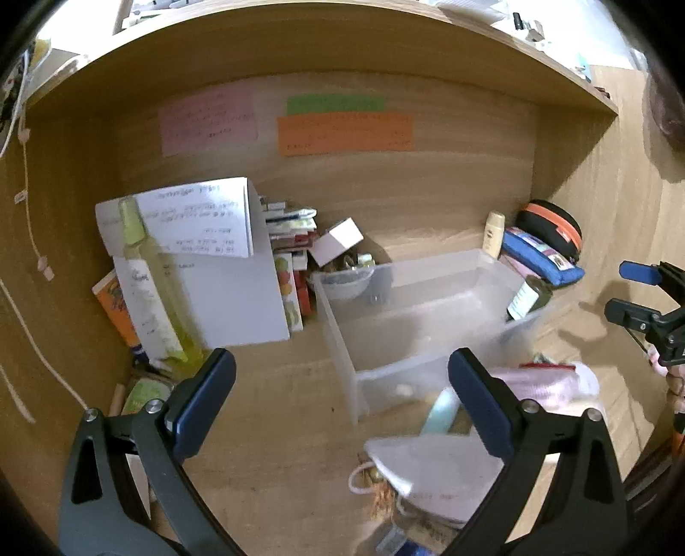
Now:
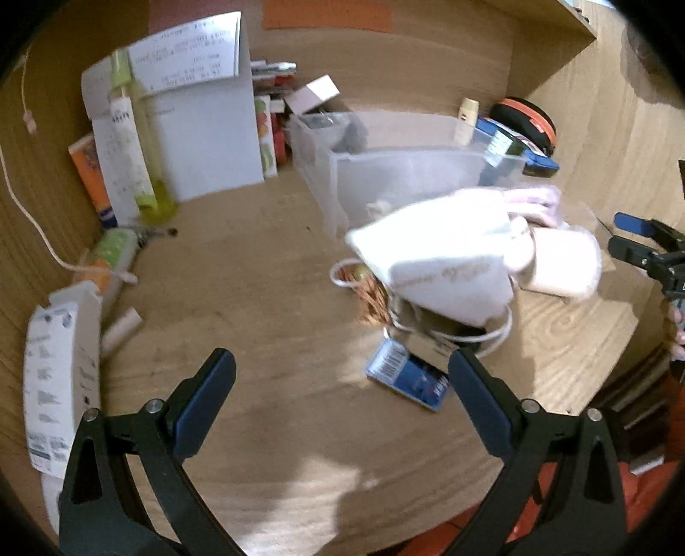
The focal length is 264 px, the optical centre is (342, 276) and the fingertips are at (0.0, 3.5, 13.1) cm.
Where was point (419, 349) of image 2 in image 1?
[417, 535]
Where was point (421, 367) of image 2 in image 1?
[416, 547]
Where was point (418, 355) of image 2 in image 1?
[414, 540]
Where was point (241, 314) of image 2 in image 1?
[272, 493]
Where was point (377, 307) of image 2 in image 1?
[387, 504]
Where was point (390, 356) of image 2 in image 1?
[392, 539]
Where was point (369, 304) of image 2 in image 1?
[379, 504]
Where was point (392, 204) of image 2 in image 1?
[412, 386]
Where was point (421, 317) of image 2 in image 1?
[422, 512]
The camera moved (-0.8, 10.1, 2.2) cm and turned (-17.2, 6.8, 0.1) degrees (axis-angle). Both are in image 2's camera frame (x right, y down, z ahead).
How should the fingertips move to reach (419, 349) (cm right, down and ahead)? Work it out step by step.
Same point in image 1: (417, 535)
Lens distortion: too large to triangulate
Estimated depth ≈ 14.0 cm
Right of the camera ≈ 4.4 cm
Down from the camera ≈ 4.1 cm
From the fingertips = (right, down, depth) - fingertips = (4.4, 4.1, 14.0) - (0.0, 3.5, 13.1) = (4.4, 0.6, 0.9) cm
Between the fingers? maybe
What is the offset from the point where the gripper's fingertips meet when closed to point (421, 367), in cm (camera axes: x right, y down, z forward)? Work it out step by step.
Same point in image 1: (416, 547)
Lens distortion: too large to triangulate
Estimated depth ≈ 14.0 cm
Right of the camera ≈ 4.5 cm
Down from the camera ≈ 5.2 cm
From the fingertips = (right, down, depth) - fingertips = (4.5, 5.2, 14.0) - (0.0, 3.5, 13.1) = (4.5, 1.7, 0.9) cm
Between the fingers? no
